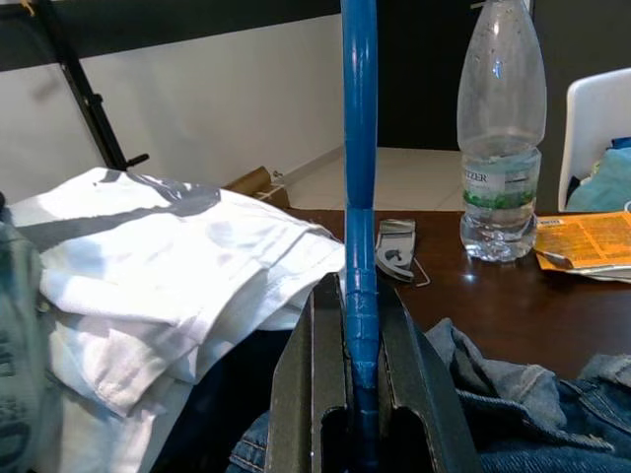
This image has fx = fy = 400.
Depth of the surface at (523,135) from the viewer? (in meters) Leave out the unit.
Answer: 0.374
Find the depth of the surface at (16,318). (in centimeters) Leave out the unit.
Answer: 20.3
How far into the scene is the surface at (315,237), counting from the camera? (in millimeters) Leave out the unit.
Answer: 288
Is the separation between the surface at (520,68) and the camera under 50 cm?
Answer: Yes.
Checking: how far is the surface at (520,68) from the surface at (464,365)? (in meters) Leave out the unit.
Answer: 0.257
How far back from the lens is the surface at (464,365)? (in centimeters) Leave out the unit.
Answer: 28.4
